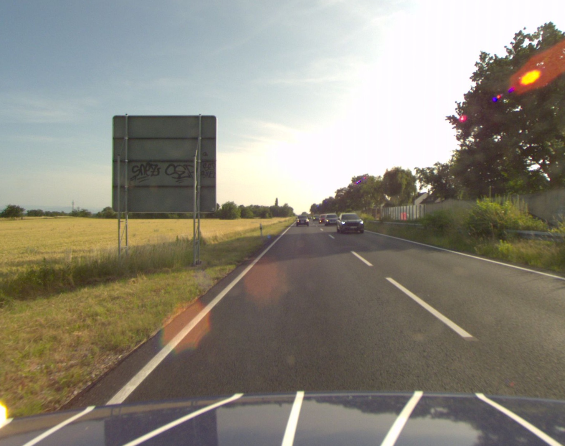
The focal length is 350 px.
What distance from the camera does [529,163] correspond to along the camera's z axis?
35046mm

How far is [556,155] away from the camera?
30.8 m

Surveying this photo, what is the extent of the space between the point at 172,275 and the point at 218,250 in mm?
6155

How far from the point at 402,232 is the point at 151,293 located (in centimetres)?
2001

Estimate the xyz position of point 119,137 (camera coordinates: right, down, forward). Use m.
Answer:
(-5.42, -2.85, 11.98)

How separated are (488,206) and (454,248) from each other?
2389mm

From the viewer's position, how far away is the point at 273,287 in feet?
26.7

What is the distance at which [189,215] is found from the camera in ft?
39.1

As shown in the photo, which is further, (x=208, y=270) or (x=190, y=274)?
(x=208, y=270)

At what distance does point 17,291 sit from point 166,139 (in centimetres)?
595

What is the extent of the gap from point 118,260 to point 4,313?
14.6ft

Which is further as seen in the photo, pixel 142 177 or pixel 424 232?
pixel 424 232

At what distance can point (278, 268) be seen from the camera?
10.9 m

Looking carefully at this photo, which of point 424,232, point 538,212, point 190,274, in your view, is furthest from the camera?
point 538,212

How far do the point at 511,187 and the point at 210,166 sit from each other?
124ft

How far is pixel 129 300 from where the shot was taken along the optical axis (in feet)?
24.6

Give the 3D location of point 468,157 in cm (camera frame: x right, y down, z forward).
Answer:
(2427, -855, 4412)

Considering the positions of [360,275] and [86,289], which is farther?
[86,289]

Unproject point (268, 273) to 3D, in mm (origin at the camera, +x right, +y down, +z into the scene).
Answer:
(-393, 1441, 10119)

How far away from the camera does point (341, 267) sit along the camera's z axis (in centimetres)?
1071

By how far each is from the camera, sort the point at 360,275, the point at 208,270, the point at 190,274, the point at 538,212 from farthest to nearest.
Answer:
the point at 538,212, the point at 208,270, the point at 190,274, the point at 360,275

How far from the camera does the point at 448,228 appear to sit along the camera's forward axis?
61.2ft

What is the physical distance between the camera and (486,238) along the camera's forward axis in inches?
559
